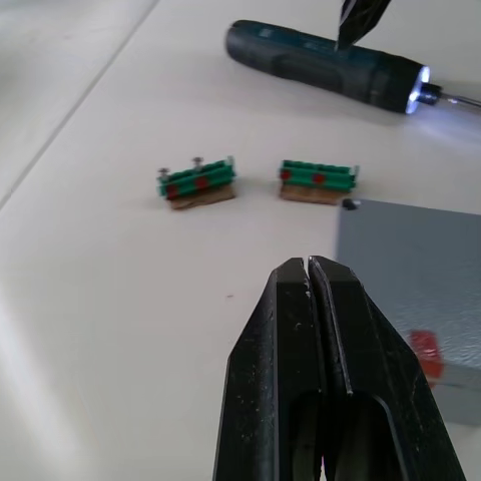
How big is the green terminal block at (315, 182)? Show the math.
True size ≈ 4.7 cm
Endpoints: (281, 179), (353, 187)
Size in pixels = √((353 - 281)² + (187 - 179)²) = 72 px
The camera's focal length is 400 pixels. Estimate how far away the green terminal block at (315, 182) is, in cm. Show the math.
Depth = focal length · true size / size in pixels = 400 · 4.7 / 72 = 26.1 cm
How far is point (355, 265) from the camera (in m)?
0.156
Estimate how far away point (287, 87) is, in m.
0.350
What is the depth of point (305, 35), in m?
0.332
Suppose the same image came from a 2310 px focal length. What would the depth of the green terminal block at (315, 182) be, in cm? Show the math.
Depth = focal length · true size / size in pixels = 2310 · 4.7 / 72 = 150.8 cm
